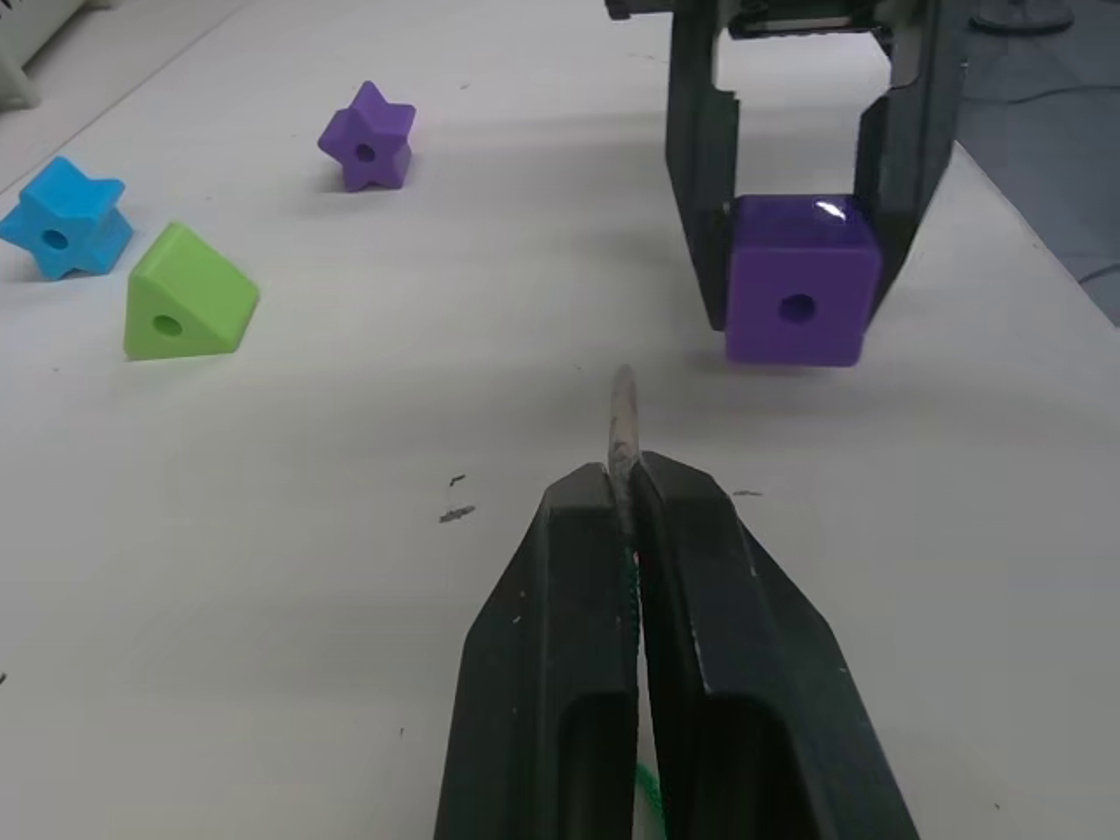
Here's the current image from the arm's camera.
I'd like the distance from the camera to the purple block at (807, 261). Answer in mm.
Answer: 141 mm
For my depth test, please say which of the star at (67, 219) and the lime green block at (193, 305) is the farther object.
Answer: the star
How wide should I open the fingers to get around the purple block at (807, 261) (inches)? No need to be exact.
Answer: 1 in
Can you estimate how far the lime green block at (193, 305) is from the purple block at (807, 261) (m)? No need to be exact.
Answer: 0.16 m
